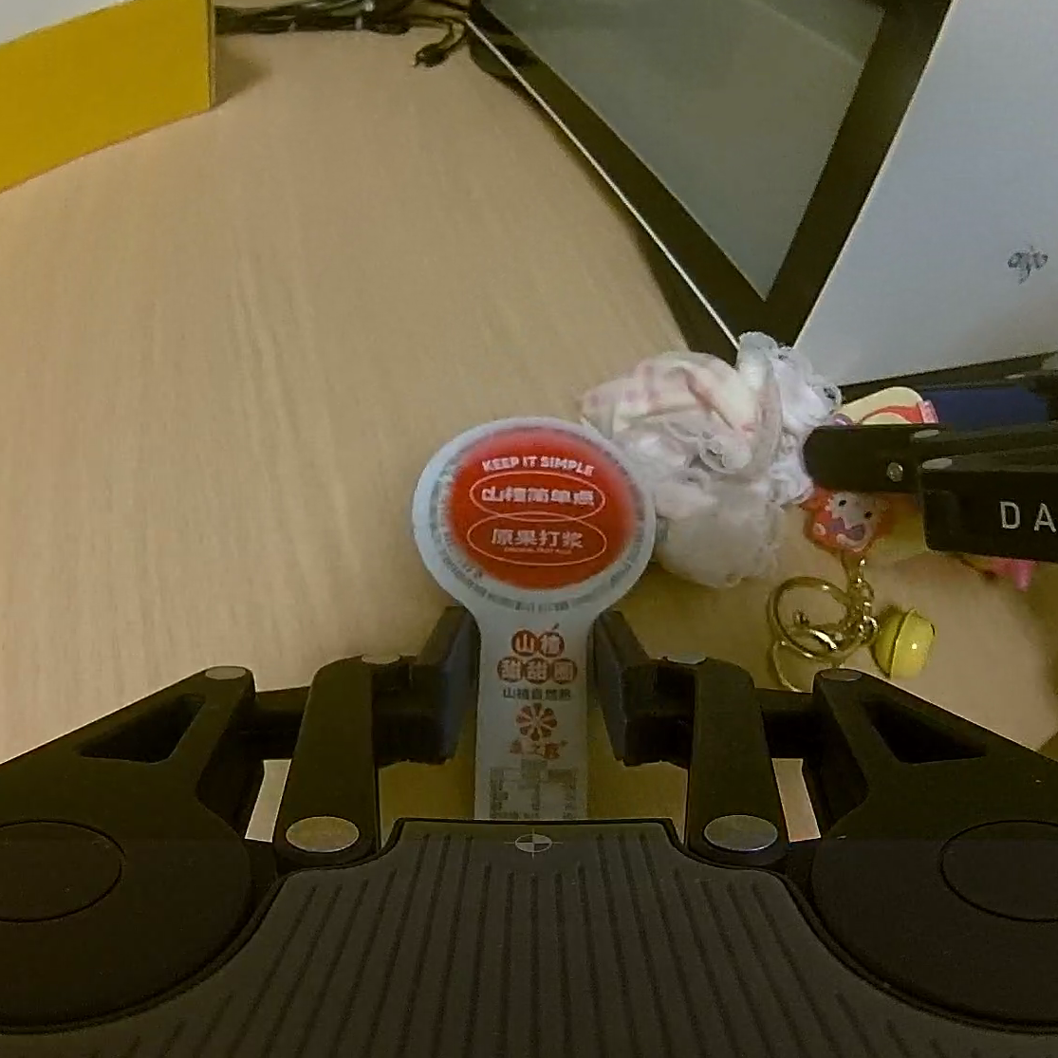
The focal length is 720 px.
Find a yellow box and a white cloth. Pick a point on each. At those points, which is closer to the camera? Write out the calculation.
Yellow box: pixel (62, 64), depth ≈ 21.3 cm
White cloth: pixel (710, 432), depth ≈ 16.9 cm
Compare the depths: 16.9 < 21.3
Closer to the camera: white cloth
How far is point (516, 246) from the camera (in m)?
0.245
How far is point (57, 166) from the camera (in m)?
0.246
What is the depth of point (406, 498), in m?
0.171
